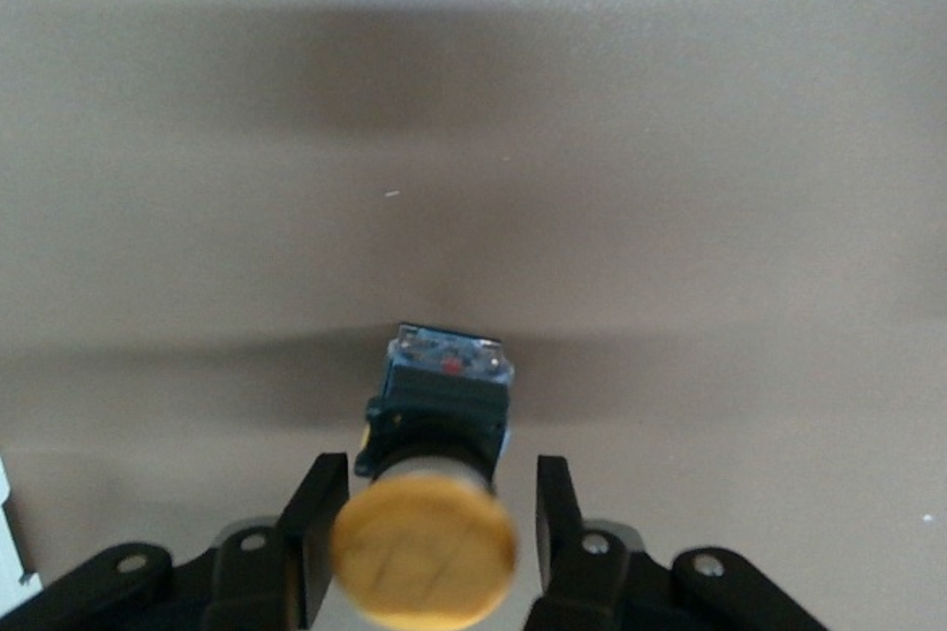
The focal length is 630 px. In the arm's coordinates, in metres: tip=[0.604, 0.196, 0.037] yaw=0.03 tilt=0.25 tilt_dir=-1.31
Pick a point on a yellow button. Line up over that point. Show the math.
Yellow button: at (426, 537)
Where the gripper would land: (446, 492)
Error right in the image: about -0.003 m
Error up in the image: about 0.022 m (measured in the arm's xy plane; from this camera angle, the point appears below the landing spot)
Image right, in the arm's axes = (cos(yaw), sin(yaw)) = (cos(0.03), sin(0.03)) = (1.000, 0.030)
Image up, in the arm's axes = (-sin(yaw), cos(yaw)) = (-0.030, 1.000)
Move = error right * image right + error up * image up = -0.003 * (1.000, 0.030) + 0.022 * (-0.030, 1.000) = (-0.004, 0.022) m
Goal = tip + move = (0.604, 0.196) + (-0.004, 0.022) = (0.600, 0.218) m
Length of the move = sqrt((-0.004)^2 + 0.022^2) = 0.022 m
Lined up before the move (within 0.02 m)? 0.022 >= 0.02, so no
